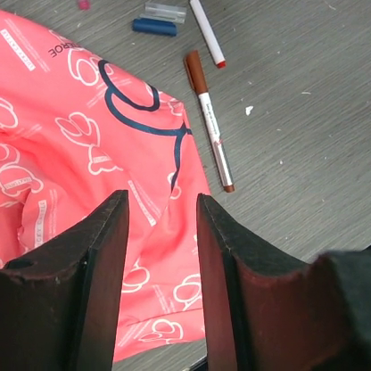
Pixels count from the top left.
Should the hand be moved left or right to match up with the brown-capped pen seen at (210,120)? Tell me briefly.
Right, judging by the image.

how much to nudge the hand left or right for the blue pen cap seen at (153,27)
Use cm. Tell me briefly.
1.1 centimeters to the left, approximately.

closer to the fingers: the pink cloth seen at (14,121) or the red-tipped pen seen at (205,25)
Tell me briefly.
The pink cloth is nearer.

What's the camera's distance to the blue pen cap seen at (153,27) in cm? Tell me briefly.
Estimated at 33.0 centimeters.

